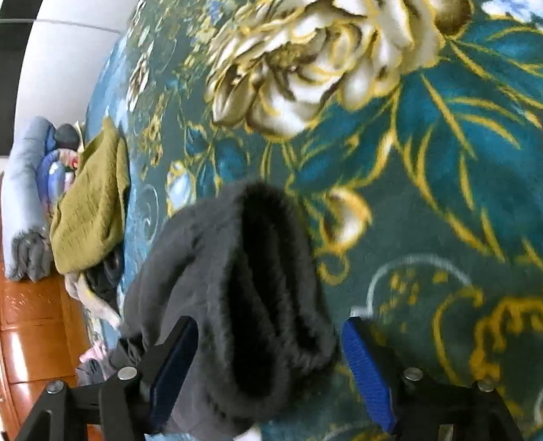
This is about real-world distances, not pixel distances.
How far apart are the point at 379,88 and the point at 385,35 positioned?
1.52 inches

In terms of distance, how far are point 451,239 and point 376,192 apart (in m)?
0.04

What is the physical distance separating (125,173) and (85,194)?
12.3 cm

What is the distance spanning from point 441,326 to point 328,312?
6.3 cm

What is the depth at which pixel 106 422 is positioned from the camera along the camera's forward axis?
4.5 cm

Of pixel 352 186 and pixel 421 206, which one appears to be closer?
pixel 421 206

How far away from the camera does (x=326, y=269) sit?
0.14 meters

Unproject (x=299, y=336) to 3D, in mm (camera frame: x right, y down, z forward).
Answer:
(15, 61, 132)

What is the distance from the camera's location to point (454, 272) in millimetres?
94

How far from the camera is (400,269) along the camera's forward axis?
113 mm

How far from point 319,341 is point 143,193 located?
0.34 meters

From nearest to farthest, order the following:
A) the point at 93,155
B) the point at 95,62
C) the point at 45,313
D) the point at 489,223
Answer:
the point at 489,223
the point at 93,155
the point at 45,313
the point at 95,62

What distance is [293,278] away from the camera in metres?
0.15

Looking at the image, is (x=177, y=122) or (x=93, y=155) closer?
(x=177, y=122)

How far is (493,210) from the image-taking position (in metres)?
0.08

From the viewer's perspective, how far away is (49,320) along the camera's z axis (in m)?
0.90

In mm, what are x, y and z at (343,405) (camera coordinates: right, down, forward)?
(43, 106, 124)

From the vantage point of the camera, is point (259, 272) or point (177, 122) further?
point (177, 122)

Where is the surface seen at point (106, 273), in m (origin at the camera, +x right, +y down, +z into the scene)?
(-0.351, 0.105, 0.482)

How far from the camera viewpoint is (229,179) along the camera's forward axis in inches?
8.31

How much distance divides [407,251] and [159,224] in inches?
11.53

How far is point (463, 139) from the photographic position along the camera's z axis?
0.09m

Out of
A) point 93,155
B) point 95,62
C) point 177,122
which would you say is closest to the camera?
point 177,122
